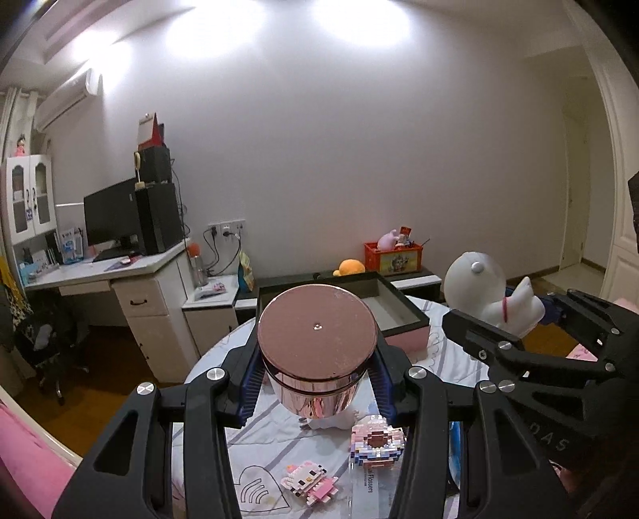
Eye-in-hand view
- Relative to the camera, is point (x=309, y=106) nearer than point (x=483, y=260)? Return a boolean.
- false
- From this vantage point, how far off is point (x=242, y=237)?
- 1.47 metres
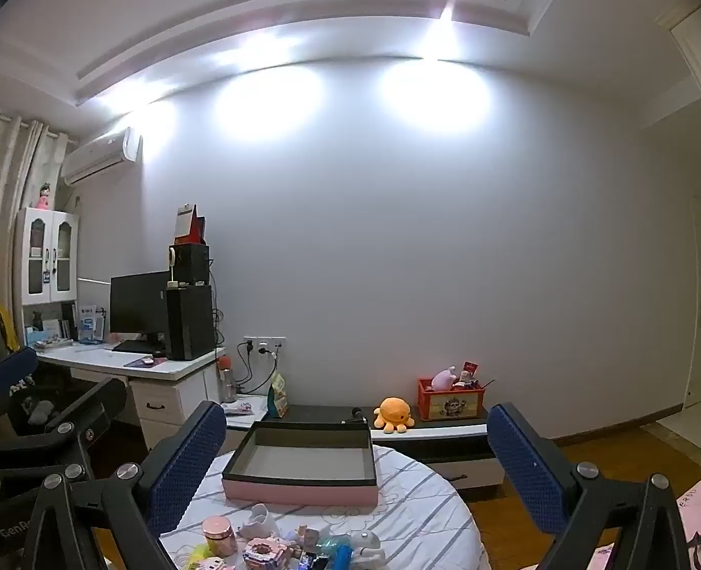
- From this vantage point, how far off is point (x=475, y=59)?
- 1.56 metres
